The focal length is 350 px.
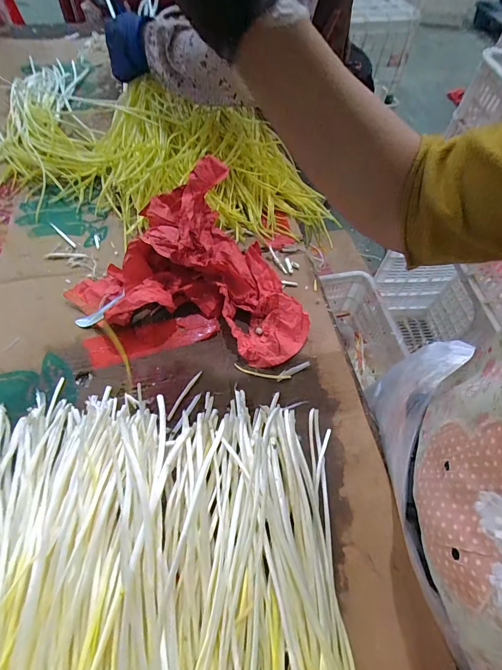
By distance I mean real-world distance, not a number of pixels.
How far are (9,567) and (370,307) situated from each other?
1193 mm

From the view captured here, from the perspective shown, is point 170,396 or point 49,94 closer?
point 170,396

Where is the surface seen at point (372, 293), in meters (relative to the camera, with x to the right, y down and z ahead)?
(0.428, -0.144, 1.235)

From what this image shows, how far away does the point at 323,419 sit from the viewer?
0.39 m

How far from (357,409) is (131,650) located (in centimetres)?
29.7

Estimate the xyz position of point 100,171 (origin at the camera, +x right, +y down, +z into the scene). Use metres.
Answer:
(-0.251, -0.271, 0.585)

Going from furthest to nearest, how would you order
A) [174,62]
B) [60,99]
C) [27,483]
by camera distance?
[60,99], [174,62], [27,483]

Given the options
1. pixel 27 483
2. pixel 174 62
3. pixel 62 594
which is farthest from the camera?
pixel 174 62

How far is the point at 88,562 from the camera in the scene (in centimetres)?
29.5

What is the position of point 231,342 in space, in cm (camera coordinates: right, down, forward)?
(-2.4, 1.0, 44.2)

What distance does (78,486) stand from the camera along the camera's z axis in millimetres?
318

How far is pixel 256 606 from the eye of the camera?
0.29 meters

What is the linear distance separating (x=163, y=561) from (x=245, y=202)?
475 millimetres

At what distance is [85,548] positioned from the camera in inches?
11.80

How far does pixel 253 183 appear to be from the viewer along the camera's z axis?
0.55 meters

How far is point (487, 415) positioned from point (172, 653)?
294mm

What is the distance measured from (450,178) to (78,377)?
1.368 ft

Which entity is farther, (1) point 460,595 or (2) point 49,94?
(2) point 49,94

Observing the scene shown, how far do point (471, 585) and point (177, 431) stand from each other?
0.27 m

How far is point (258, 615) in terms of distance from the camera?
0.29 metres

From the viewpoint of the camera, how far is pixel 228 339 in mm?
444

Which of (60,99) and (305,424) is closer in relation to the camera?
(305,424)

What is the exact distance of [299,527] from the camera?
328mm
